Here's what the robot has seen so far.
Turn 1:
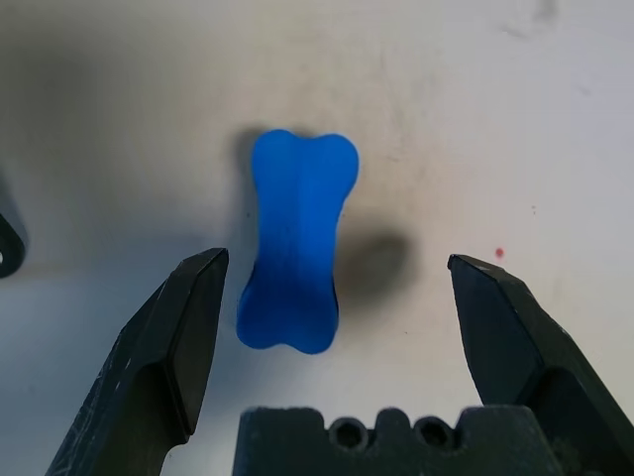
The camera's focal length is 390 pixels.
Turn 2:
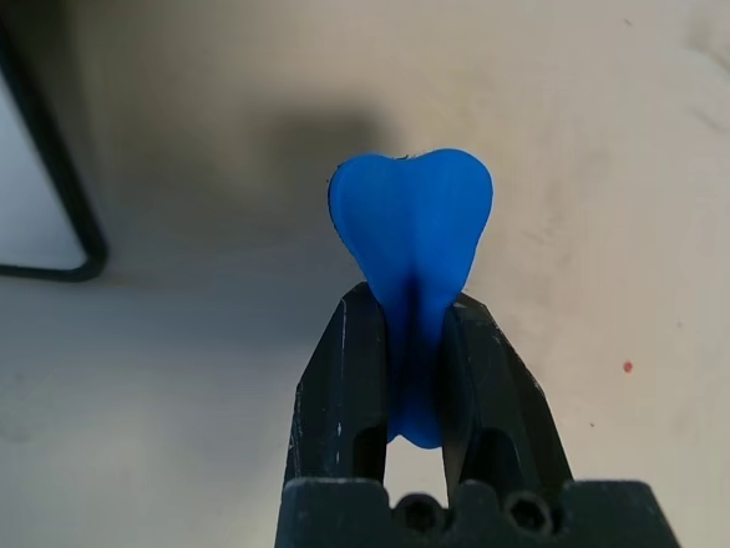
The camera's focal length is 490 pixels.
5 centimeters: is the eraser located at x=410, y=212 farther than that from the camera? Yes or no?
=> yes
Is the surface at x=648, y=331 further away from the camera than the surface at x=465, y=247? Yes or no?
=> yes
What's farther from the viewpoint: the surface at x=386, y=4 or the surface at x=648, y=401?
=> the surface at x=648, y=401
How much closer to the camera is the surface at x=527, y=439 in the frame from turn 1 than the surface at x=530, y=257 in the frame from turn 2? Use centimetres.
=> 9.0 centimeters
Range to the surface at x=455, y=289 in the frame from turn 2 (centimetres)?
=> 10.0 centimeters
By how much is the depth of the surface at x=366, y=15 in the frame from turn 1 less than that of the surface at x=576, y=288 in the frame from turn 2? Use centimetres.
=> 2.5 centimeters
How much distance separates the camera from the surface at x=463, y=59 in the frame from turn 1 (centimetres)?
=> 12.8 centimeters
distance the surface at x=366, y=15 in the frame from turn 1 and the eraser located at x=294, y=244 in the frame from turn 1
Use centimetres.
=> 7.8 centimeters
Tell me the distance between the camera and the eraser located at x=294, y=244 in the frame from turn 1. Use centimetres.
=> 11.6 centimeters
